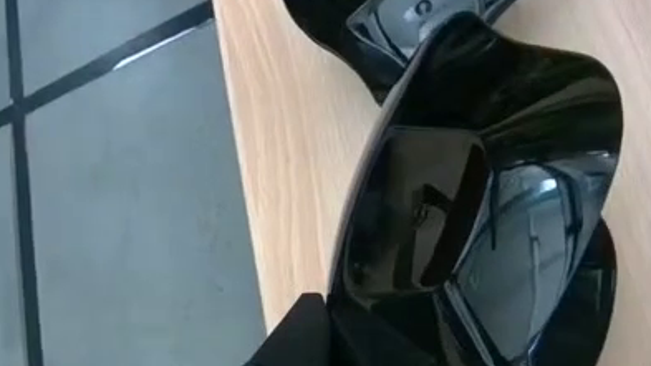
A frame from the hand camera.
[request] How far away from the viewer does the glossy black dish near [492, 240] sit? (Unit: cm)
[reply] The depth is 12.5 cm.
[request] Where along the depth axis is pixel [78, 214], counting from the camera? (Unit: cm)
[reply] Roughly 164.7 cm.
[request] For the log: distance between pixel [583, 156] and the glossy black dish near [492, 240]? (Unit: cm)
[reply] Roughly 2.9 cm.
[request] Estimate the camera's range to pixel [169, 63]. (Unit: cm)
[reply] Estimated at 162.2 cm.
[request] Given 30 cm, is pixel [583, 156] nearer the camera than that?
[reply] Yes
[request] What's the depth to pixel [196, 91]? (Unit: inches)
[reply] Maybe 61.1 in.
